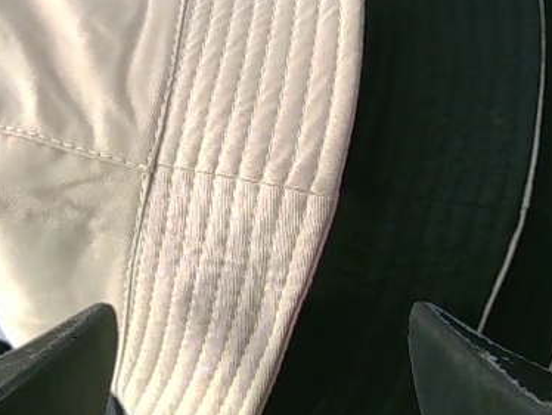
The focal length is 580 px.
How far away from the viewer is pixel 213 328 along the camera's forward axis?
169 mm

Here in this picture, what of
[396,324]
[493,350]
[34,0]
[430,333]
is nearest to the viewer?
[493,350]

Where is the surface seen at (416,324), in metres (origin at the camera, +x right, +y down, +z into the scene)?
(0.034, 0.028, 0.139)

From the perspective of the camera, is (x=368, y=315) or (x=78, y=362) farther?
(x=368, y=315)

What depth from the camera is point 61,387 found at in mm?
105

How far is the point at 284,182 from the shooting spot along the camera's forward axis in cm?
16.0

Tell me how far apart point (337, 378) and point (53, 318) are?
9.2 cm

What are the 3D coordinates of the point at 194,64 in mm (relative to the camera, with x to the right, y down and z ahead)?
(-25, -43, 177)

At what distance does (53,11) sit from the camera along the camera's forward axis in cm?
18.5

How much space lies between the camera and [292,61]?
168 millimetres

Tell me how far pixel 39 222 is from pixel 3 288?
2.7 centimetres

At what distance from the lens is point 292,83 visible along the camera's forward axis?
0.167 m

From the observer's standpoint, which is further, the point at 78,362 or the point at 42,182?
the point at 42,182

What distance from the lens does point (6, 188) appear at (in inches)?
6.93

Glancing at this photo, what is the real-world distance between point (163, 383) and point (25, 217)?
0.067m

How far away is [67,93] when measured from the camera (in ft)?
0.587

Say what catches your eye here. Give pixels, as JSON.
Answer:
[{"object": "black hats", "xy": [455, 173]}]
